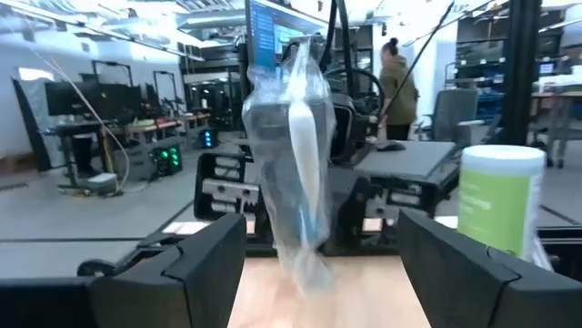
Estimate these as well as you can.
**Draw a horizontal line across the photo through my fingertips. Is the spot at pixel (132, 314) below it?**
Yes.

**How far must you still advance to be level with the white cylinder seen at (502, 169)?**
29.6 cm forward.

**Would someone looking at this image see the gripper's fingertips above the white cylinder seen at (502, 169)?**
No.

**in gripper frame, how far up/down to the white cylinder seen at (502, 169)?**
Go 9.0 cm down.

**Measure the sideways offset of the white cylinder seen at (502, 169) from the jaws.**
Maybe 28.8 cm to the right.

